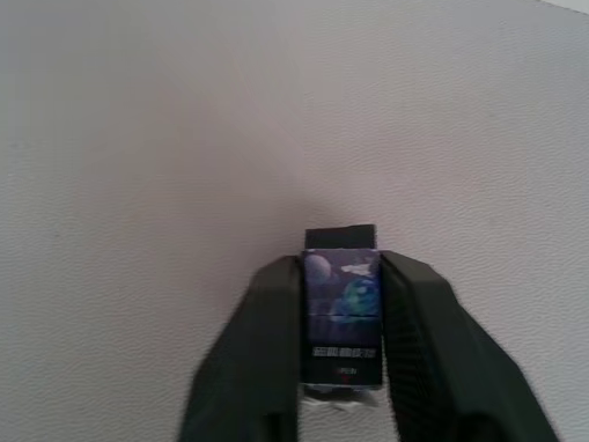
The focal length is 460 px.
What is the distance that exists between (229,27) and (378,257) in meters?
0.084

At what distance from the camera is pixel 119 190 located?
116 mm

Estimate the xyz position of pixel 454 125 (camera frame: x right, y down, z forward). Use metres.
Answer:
(0.044, -0.026, 0.124)

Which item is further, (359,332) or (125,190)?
(125,190)

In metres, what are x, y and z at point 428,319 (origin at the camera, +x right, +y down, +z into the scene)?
(0.020, 0.015, 0.069)

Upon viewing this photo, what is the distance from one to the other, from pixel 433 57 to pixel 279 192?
60 millimetres

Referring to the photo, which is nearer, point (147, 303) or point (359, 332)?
point (359, 332)

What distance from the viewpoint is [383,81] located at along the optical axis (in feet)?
0.420

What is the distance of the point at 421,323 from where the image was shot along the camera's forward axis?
2.72 inches

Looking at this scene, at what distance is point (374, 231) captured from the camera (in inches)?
3.72

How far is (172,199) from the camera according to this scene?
0.377 feet

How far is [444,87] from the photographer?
12.8cm

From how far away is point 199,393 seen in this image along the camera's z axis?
6.3 cm

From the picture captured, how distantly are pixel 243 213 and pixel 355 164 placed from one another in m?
0.032

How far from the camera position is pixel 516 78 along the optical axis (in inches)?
5.12

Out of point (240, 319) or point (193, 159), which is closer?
point (240, 319)
